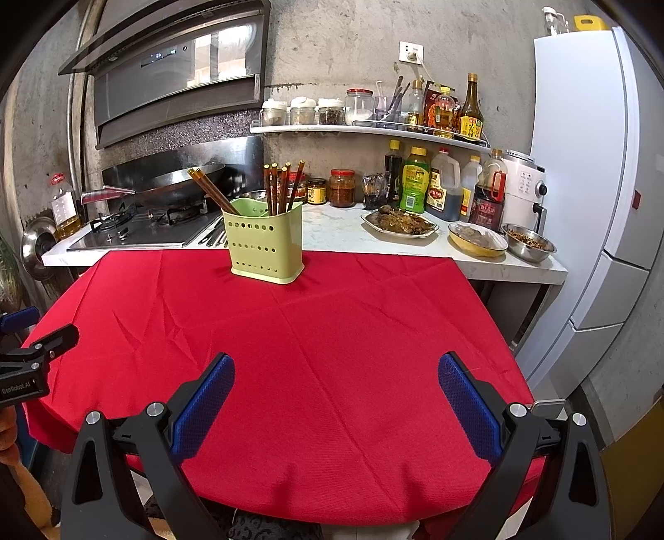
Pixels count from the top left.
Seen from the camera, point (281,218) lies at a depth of 400 millimetres.
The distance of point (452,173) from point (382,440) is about 852 millimetres.
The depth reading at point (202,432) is 71 millimetres.
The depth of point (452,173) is 772 millimetres.
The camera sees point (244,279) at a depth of 476 millimetres.
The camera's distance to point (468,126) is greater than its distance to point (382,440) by 414 millimetres.
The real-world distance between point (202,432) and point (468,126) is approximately 951 millimetres.
